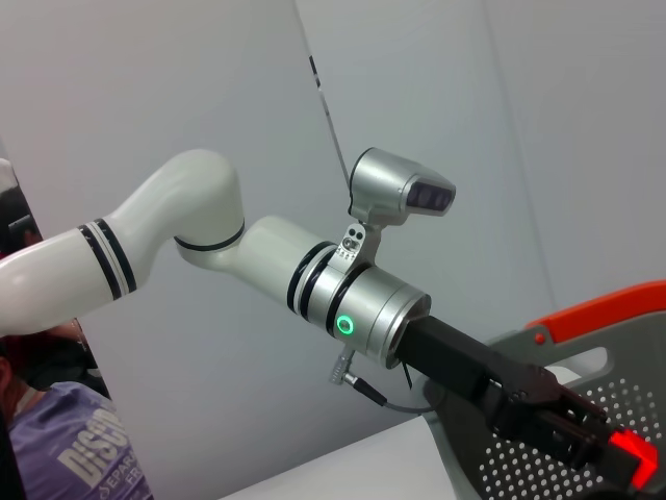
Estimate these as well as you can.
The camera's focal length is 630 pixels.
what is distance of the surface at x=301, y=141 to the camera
79.7 centimetres
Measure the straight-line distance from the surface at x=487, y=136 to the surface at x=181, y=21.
40.1 centimetres
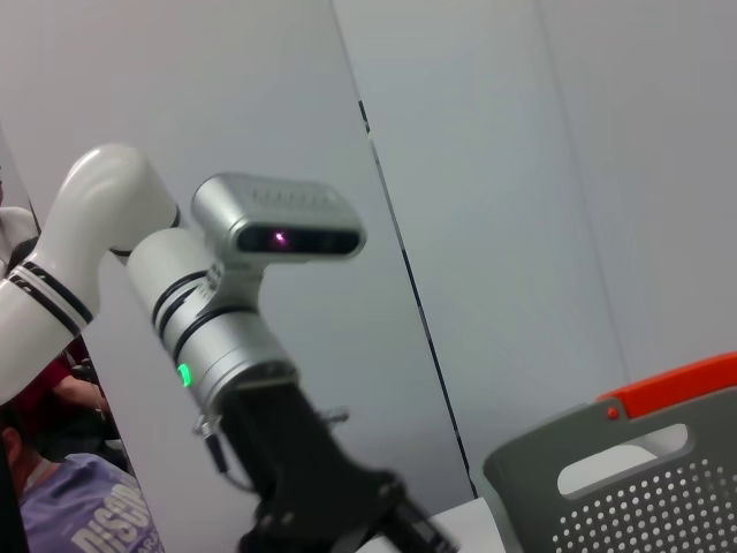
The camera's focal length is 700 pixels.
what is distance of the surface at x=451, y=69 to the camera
79.1 centimetres
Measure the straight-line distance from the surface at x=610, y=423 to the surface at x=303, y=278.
40.9 centimetres
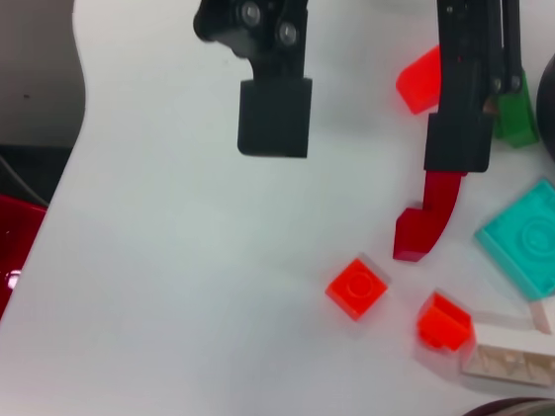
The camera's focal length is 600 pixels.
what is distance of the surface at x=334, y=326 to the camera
21.4 centimetres
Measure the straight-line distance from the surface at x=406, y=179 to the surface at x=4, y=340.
15.7 centimetres
